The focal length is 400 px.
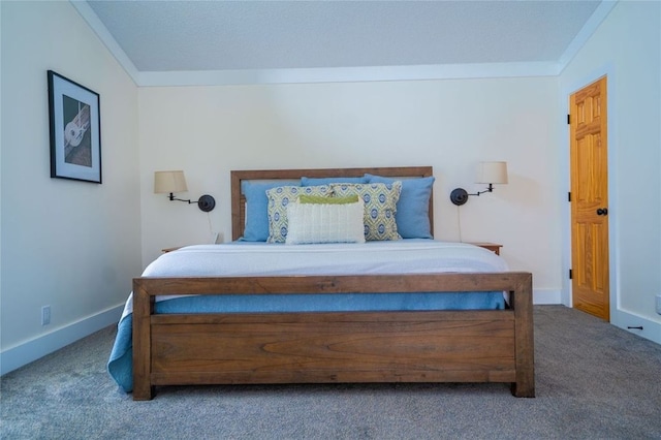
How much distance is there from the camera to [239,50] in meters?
3.37

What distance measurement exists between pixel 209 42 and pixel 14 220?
6.39 ft

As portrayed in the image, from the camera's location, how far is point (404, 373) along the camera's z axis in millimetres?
1712

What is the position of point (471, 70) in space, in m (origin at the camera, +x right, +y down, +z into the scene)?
(1.26, -1.33, 3.56)

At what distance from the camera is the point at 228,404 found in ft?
5.65

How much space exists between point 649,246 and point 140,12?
12.7 ft

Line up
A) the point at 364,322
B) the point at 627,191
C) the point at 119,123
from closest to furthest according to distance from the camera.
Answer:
the point at 364,322 < the point at 627,191 < the point at 119,123

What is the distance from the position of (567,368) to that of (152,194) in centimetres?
342

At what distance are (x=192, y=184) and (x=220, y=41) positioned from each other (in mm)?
1252

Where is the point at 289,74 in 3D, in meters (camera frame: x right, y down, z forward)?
(-0.37, -1.31, 3.60)

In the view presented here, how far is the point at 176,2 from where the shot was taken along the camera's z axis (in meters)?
2.89

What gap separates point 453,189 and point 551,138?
0.97 meters

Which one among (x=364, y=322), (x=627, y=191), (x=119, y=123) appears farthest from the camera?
(x=119, y=123)

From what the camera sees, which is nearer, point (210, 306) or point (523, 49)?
point (210, 306)

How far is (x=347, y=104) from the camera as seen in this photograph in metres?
3.63

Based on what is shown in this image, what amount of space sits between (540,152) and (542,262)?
3.23 ft

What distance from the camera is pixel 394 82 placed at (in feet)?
11.8

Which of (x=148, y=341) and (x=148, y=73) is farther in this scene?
(x=148, y=73)

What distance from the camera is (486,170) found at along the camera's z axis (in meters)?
3.31

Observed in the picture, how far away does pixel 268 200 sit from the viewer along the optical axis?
10.2 ft

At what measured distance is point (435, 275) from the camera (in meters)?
1.70

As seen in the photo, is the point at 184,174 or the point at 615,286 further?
the point at 184,174

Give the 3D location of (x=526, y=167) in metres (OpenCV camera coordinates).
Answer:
(1.75, -0.47, 3.57)
